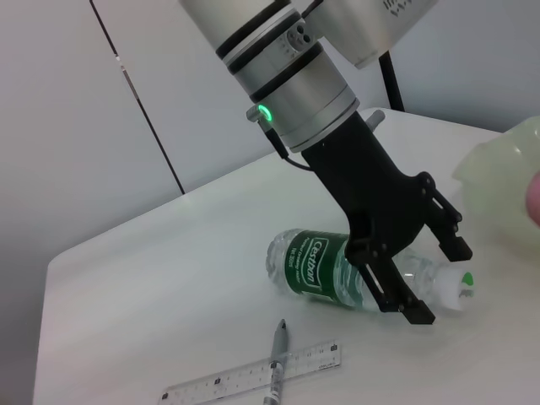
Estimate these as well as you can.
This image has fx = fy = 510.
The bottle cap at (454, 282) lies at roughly 14.1 in from the camera.
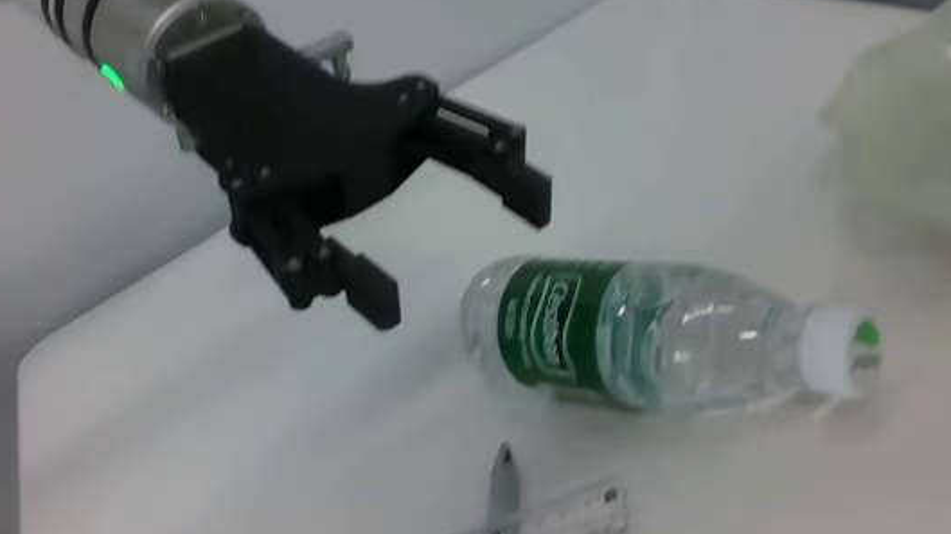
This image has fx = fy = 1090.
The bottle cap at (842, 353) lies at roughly 14.8 in from the camera.
